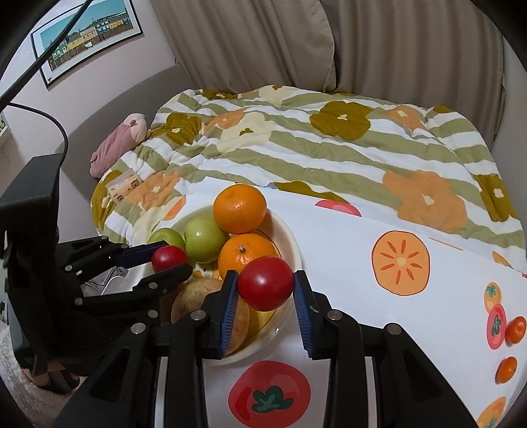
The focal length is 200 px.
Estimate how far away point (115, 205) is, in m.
0.679
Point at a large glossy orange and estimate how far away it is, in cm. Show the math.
Position in the image: (240, 207)
Edges: (218, 225), (261, 193)
Apparent span = √((261 - 218)² + (225 - 193)²) = 54 px
Real span ≈ 5.5 cm
Depth = focal length × real span / apparent span = 200 × 5.5 / 54 = 20.4 cm
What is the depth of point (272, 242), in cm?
23.0
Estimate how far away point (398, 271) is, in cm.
18.7
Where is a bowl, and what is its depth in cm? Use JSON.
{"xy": [266, 324], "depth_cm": 17.4}
